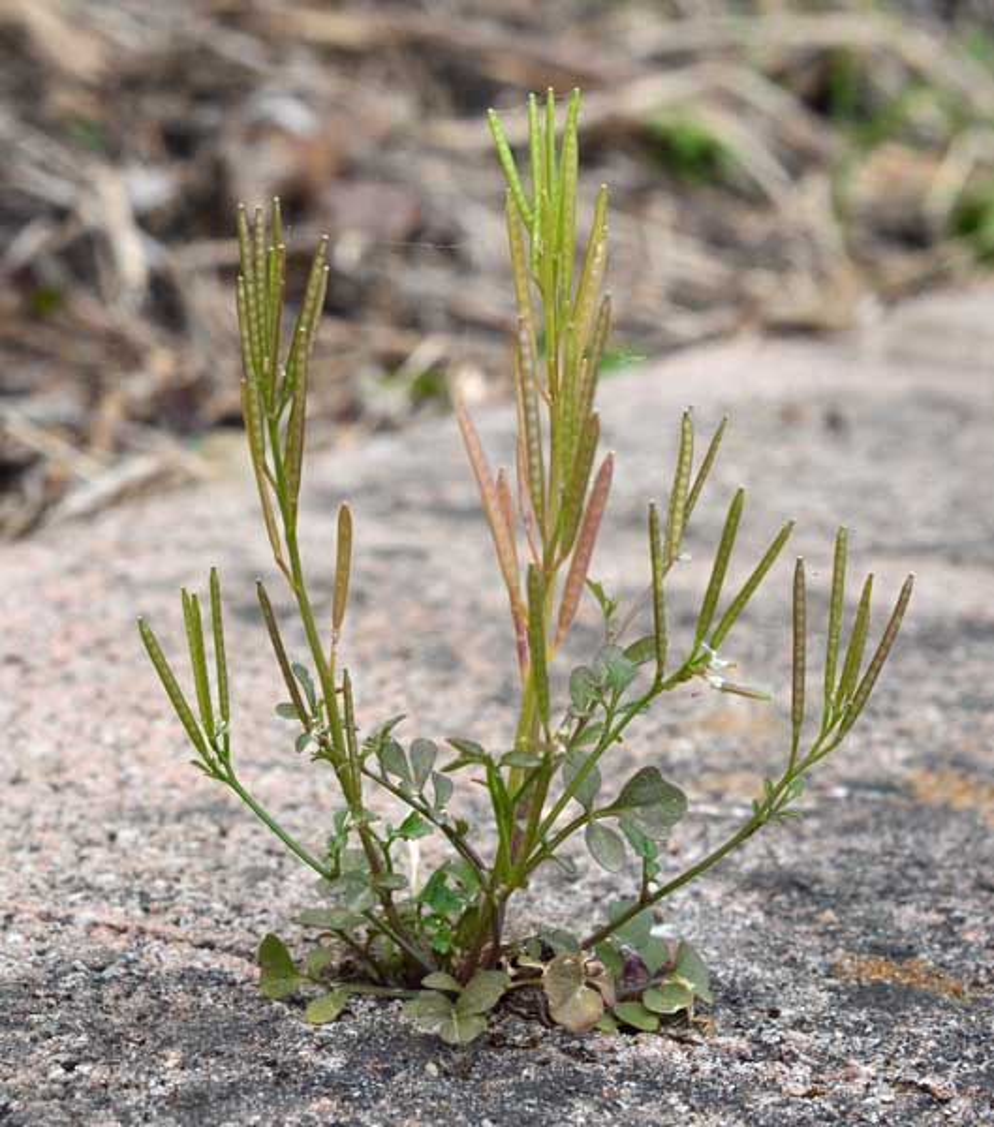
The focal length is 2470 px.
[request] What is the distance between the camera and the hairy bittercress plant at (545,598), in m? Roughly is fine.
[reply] About 0.28 m from the camera.
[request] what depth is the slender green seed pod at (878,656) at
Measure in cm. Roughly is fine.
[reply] The depth is 27 cm.
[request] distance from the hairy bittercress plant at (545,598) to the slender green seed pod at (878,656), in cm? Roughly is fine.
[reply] roughly 4 cm
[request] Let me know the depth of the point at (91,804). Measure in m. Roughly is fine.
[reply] About 0.35 m from the camera.
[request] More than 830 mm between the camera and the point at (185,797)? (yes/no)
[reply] no
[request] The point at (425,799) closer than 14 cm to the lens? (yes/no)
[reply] no
